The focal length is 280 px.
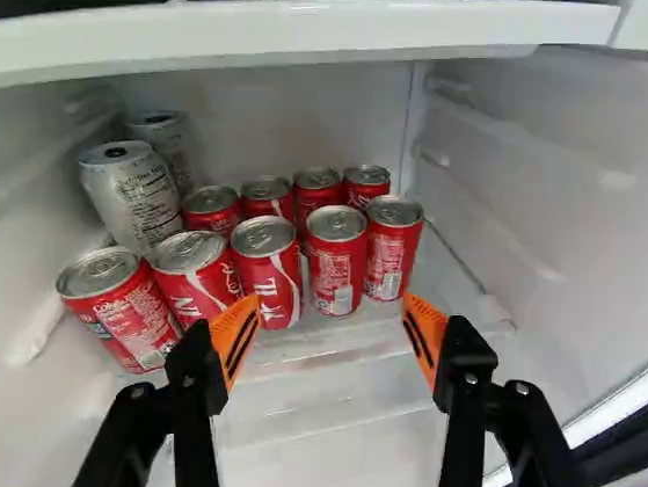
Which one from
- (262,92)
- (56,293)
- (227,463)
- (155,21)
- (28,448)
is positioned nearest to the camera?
(155,21)

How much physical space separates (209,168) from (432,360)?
0.378m

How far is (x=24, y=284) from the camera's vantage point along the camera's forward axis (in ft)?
0.619

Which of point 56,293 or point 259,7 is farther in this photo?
point 56,293

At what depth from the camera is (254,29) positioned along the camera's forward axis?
11.0 centimetres

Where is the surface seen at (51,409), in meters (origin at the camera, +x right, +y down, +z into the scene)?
(-0.195, 0.119, 0.193)

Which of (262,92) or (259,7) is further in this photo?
(262,92)

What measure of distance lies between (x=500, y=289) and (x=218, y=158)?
38.8cm

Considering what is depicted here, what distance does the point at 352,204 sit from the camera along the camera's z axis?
1.040 ft

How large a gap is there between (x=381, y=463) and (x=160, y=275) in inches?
20.20

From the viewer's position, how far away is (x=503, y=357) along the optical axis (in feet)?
0.952

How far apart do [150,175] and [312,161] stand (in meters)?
0.236

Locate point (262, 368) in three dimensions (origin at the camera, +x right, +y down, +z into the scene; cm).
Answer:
(-5.3, 10.8, 23.8)

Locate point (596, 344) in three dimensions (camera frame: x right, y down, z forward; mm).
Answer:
(203, 76, 194)

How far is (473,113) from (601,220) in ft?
0.557

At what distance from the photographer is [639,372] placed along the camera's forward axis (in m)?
0.170

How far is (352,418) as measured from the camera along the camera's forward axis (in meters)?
0.353

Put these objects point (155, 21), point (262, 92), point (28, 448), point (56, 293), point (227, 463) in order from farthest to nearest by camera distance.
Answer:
point (227, 463) > point (262, 92) > point (56, 293) > point (28, 448) > point (155, 21)

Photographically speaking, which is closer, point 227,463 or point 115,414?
point 115,414

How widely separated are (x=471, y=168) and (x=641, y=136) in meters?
0.158

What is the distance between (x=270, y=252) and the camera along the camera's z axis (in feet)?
0.719

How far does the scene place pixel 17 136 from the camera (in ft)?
0.639

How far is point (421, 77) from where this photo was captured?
0.374 metres
